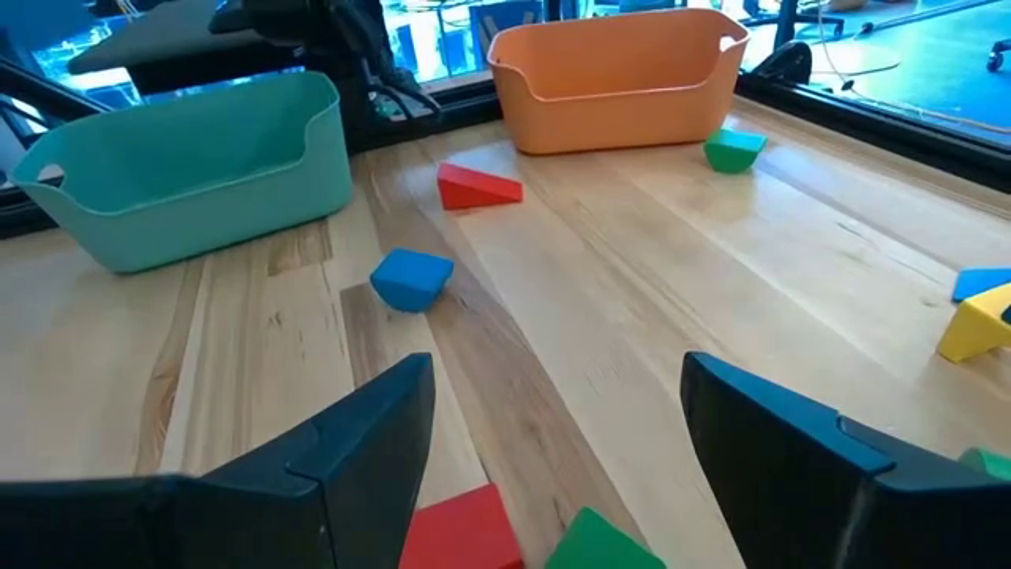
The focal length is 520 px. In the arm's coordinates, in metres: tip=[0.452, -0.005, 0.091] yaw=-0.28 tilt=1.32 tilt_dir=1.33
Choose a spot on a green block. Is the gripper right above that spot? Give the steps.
Green block: at (608, 542)
Spot straight below the gripper: (582, 555)
Offset right in the picture ~ 0.008 m
Offset up in the picture ~ 0.003 m
Picture right, in the arm's axes = (cos(yaw), sin(yaw)) = (cos(-0.28), sin(-0.28)) = (0.961, -0.276)
Picture up, in the arm's axes = (-sin(yaw), cos(yaw)) = (0.276, 0.961)
Move = offset right * picture right + offset up * picture up = 0.008 * (0.961, -0.276) + 0.003 * (0.276, 0.961) = (0.009, 0.001) m
Target = tip + move = (0.452, -0.005) + (0.009, 0.001) = (0.461, -0.004) m
Length of the move = sqrt(0.009**2 + 0.001**2) = 0.009 m
Lined up (within 0.02 m)? 0.009 < 0.02, so yes
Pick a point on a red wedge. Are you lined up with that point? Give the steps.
Red wedge: at (473, 187)
Spot straight below the gripper: (582, 555)
Offset right in the picture ~ -0.052 m
Offset up in the picture ~ 0.265 m
Picture right, in the arm's axes = (cos(yaw), sin(yaw)) = (cos(-0.28), sin(-0.28)) = (0.961, -0.276)
Picture up, in the arm's axes = (-sin(yaw), cos(yaw)) = (0.276, 0.961)
Move = offset right * picture right + offset up * picture up = -0.052 * (0.961, -0.276) + 0.265 * (0.276, 0.961) = (0.023, 0.269) m
Target = tip + move = (0.452, -0.005) + (0.023, 0.269) = (0.475, 0.264) m
Length of the move = sqrt(0.023**2 + 0.269**2) = 0.270 m
Lined up (within 0.02 m)? 0.270 >= 0.02, so no
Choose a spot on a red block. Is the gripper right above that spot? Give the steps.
Red block: at (466, 523)
Spot straight below the gripper: (582, 555)
Offset right in the picture ~ -0.036 m
Offset up in the picture ~ 0.014 m
Picture right, in the arm's axes = (cos(yaw), sin(yaw)) = (cos(-0.28), sin(-0.28)) = (0.961, -0.276)
Picture up, in the arm's axes = (-sin(yaw), cos(yaw)) = (0.276, 0.961)
Move = offset right * picture right + offset up * picture up = -0.036 * (0.961, -0.276) + 0.014 * (0.276, 0.961) = (-0.031, 0.023) m
Target = tip + move = (0.452, -0.005) + (-0.031, 0.023) = (0.421, 0.018) m
Length of the move = sqrt((-0.031)**2 + 0.023**2) = 0.039 m
Lined up (within 0.02 m)? 0.039 >= 0.02, so no
